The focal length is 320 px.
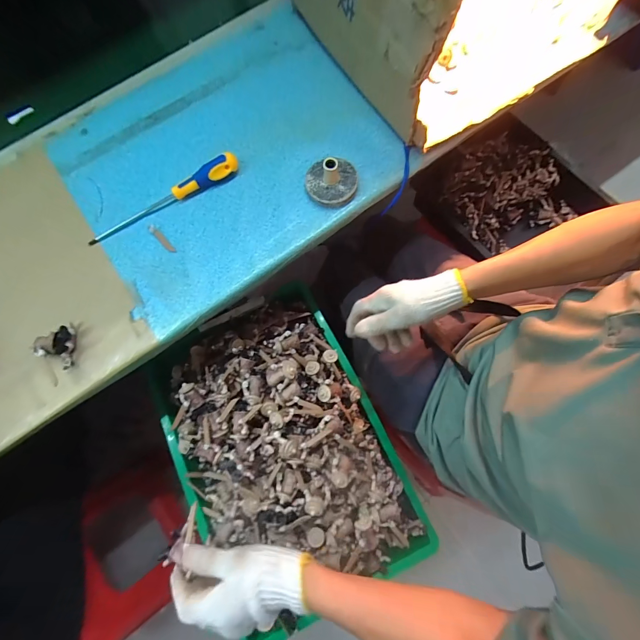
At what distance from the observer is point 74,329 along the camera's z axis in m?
0.45

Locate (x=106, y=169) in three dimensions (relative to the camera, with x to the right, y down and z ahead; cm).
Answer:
(-33.9, -24.0, 50.7)

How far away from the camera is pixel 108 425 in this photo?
1.00 m

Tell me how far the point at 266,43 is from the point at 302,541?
836 mm

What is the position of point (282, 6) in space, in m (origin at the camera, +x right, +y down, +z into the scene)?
(-0.067, -0.556, 0.564)

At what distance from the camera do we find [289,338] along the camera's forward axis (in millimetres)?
593

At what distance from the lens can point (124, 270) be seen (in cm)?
47.2

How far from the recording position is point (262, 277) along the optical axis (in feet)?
1.54

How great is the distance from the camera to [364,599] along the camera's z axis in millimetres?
343

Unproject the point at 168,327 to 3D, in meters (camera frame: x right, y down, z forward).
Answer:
(-0.215, 0.011, 0.453)

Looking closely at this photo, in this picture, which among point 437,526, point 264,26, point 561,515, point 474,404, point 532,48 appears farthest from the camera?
point 437,526

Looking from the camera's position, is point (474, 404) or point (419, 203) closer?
point (474, 404)

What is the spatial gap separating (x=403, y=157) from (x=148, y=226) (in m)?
0.41

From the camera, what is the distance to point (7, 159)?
1.728ft

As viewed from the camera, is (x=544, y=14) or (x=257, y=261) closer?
(x=257, y=261)

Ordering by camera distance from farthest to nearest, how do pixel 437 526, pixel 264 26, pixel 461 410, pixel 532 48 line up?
pixel 437 526 → pixel 532 48 → pixel 264 26 → pixel 461 410

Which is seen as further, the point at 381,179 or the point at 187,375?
the point at 187,375

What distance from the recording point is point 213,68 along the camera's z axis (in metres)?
0.55

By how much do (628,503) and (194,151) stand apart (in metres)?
0.62

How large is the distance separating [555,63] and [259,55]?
62.8 centimetres

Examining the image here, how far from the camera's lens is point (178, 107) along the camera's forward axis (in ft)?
1.73

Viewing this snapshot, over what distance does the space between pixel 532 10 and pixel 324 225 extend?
0.53 metres

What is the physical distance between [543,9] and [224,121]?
60.1 centimetres
